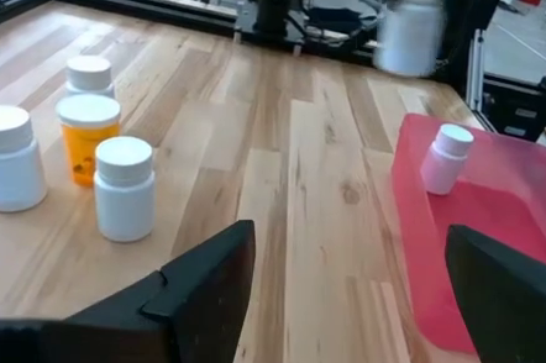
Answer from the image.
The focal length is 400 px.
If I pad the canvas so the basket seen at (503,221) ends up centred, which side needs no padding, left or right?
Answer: Left
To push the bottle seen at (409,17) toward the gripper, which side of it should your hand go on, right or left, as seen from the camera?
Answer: Right
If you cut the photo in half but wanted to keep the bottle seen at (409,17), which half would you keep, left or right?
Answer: Right
